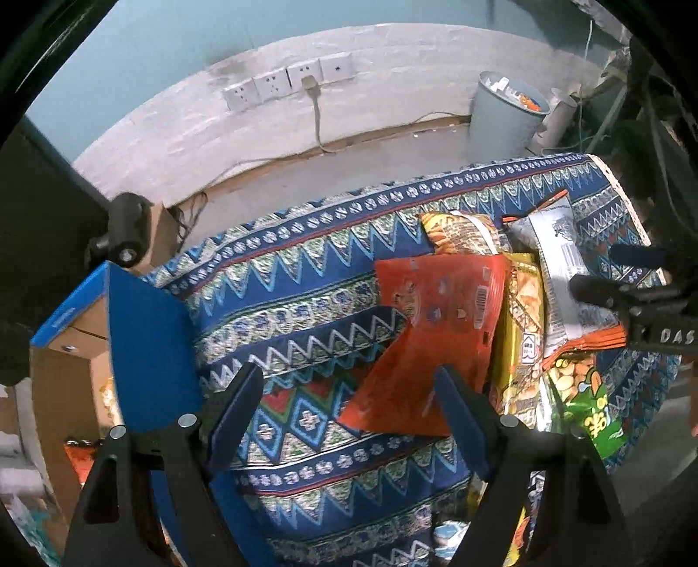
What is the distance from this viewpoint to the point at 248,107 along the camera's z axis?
54.8cm

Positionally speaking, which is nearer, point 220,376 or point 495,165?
point 220,376

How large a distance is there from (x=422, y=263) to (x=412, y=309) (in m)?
0.034

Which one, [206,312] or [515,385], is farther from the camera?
[206,312]

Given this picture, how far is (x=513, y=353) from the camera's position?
0.164 meters

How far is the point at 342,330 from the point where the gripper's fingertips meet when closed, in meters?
0.091

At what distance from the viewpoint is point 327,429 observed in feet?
0.625

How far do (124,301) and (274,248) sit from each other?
0.142 metres

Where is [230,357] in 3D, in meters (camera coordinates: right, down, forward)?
(-0.099, 0.054, 0.209)

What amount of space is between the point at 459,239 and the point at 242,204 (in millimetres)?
724

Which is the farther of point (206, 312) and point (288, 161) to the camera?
point (288, 161)

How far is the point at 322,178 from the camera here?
2.458 ft

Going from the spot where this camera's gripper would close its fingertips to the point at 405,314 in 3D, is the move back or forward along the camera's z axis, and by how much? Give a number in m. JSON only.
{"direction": "forward", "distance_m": 0.038}

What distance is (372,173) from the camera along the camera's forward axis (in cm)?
74.2

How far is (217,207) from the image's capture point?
2.474 feet

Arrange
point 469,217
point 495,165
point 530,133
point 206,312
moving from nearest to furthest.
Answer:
point 469,217, point 206,312, point 495,165, point 530,133

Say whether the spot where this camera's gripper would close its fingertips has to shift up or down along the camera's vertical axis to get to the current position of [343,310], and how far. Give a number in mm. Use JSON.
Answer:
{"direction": "up", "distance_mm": 21}

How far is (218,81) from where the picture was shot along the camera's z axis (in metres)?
0.438

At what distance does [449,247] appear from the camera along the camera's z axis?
0.678ft

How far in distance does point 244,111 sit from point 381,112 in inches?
16.27

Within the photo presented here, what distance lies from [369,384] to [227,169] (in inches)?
31.54

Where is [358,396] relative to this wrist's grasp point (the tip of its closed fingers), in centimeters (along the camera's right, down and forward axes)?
(0.9, 4.0, 5.6)

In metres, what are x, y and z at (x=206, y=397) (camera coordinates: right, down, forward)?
(-0.132, 0.097, 0.213)

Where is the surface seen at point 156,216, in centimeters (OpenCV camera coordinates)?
(-59.0, -23.9, 65.0)

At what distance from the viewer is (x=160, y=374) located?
0.544 ft

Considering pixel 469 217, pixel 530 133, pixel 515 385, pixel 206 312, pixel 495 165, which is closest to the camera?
pixel 515 385

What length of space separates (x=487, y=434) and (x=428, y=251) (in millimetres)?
200
